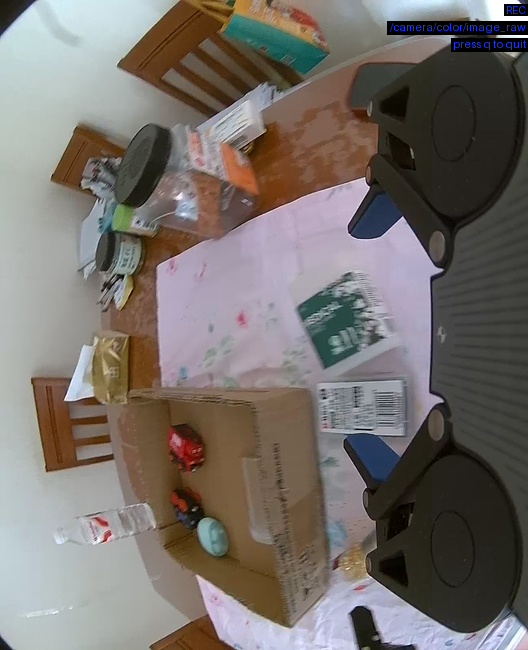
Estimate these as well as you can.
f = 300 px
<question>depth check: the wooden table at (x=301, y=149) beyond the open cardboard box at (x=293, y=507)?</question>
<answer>Yes.</answer>
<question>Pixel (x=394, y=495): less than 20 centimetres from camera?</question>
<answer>Yes.</answer>
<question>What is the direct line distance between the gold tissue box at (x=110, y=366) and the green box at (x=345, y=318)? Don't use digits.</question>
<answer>Forty-six centimetres.</answer>
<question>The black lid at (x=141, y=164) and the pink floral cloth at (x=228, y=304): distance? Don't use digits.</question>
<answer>Eighteen centimetres.</answer>
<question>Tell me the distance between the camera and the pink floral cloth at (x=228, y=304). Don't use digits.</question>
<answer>Thirty-five centimetres.</answer>
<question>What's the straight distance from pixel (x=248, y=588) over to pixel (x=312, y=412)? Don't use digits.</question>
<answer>Twenty-four centimetres.</answer>
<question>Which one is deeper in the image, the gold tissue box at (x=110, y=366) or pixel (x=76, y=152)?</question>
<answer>Pixel (x=76, y=152).</answer>
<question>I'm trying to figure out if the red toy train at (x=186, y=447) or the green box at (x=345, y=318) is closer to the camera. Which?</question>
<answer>The green box.</answer>
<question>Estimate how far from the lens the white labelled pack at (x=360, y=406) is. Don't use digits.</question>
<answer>Twenty-four centimetres.</answer>
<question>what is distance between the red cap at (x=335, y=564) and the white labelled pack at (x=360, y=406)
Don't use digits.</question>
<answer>Fifteen centimetres.</answer>
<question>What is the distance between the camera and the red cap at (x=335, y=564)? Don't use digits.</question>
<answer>Twenty-two centimetres.</answer>
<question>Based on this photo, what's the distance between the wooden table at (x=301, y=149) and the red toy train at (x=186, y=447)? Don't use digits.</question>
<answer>Thirty-seven centimetres.</answer>
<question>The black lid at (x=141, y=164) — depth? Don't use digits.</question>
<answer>Twenty-three centimetres.</answer>
